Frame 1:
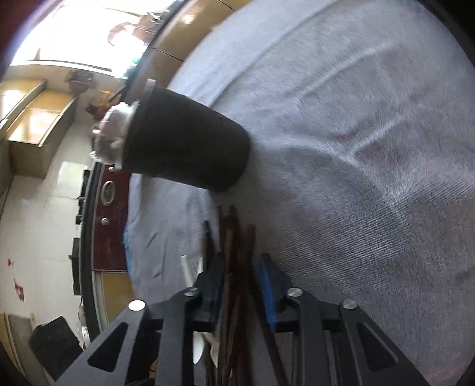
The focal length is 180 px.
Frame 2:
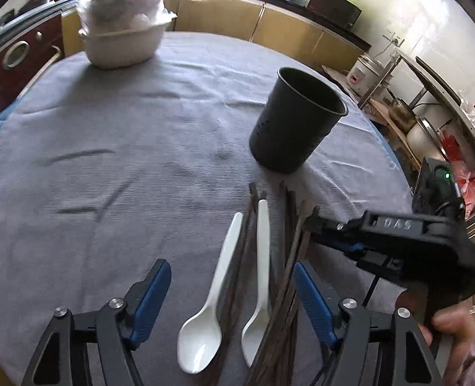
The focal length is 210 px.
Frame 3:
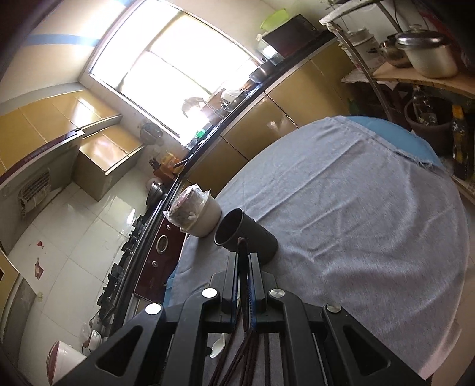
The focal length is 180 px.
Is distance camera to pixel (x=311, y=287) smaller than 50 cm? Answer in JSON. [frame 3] {"value": true}
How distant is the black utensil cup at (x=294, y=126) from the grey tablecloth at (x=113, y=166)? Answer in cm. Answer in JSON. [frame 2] {"value_cm": 18.5}
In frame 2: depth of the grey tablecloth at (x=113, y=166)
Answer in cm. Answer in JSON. {"value_cm": 18.3}
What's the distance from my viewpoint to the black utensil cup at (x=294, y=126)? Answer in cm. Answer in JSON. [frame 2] {"value_cm": 18.7}
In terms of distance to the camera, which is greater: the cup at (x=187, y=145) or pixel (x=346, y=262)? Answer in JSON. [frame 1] {"value": "cup at (x=187, y=145)"}
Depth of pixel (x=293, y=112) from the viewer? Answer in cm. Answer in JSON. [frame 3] {"value_cm": 107.3}
